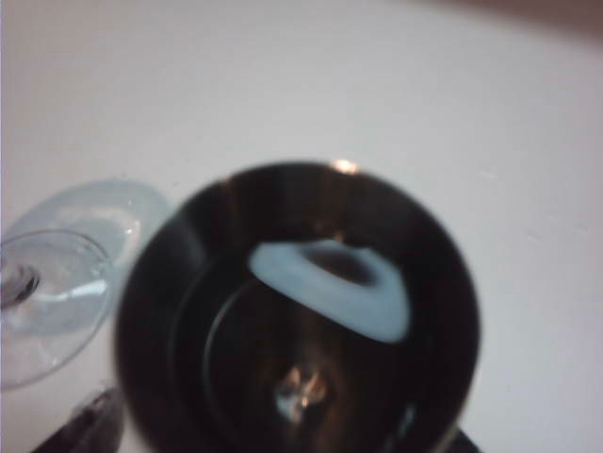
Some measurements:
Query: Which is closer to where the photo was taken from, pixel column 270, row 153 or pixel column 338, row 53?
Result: Pixel column 270, row 153.
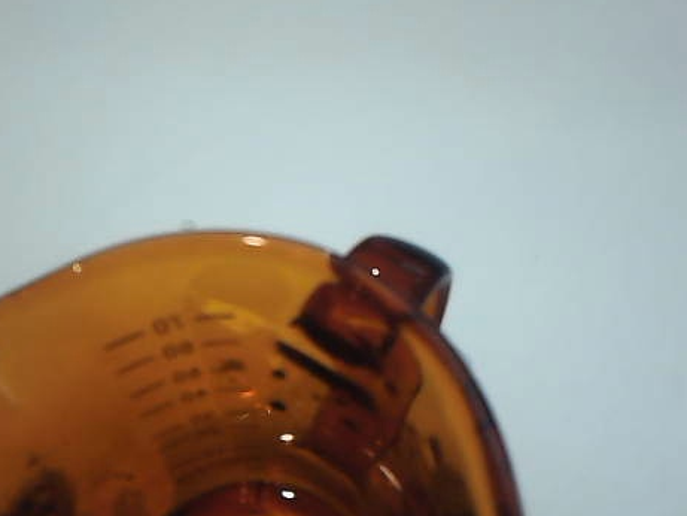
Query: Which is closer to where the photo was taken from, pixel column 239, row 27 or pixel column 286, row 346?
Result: Pixel column 286, row 346.
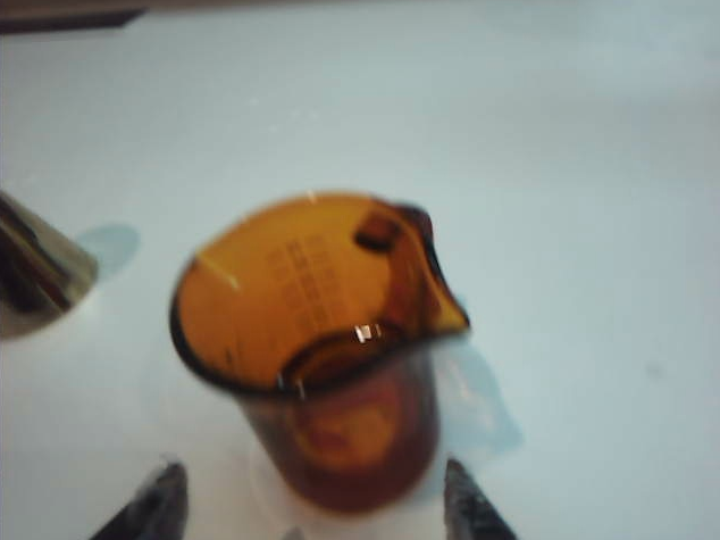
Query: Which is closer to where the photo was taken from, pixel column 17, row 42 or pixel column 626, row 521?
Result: Pixel column 626, row 521.
